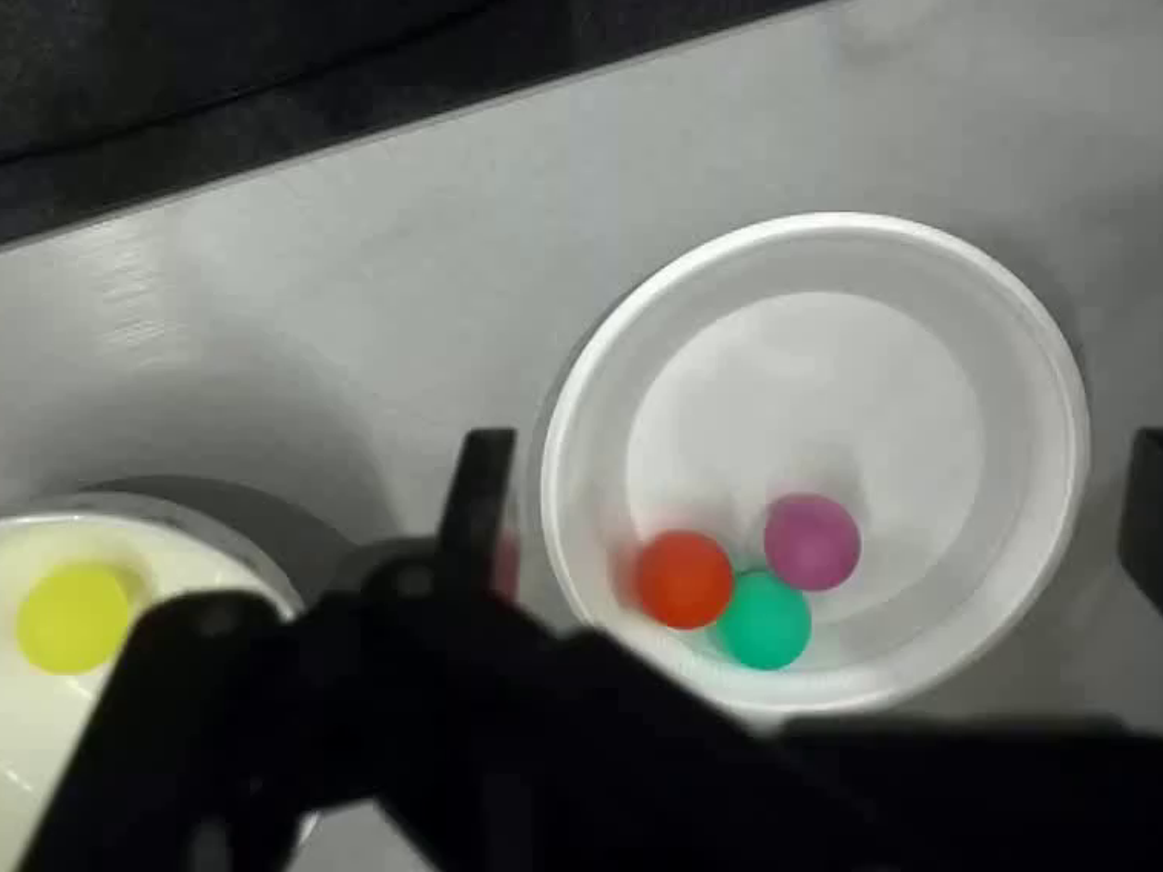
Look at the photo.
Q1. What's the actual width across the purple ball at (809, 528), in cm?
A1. 3.8 centimetres

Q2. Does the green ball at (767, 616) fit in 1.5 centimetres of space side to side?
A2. no

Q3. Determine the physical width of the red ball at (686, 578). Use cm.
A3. 3.9 centimetres

